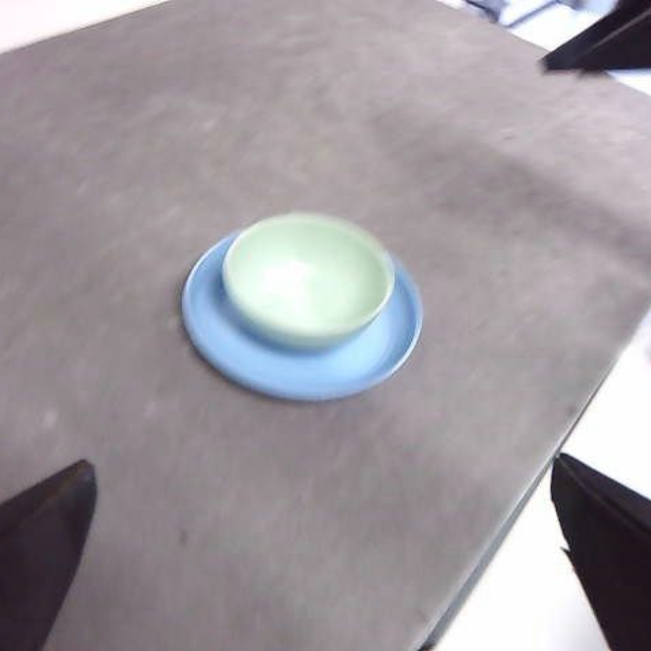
Prompt: side-to-side offset of the plate near (x=290, y=373) from fingertips
A: 2.9 cm right
B: 2.9 cm left
Response: B

Prompt: What's the camera's distance to the plate near (x=290, y=373)?
A: 23.2 cm
B: 49.3 cm
C: 104.6 cm
D: 10.9 cm
Response: B

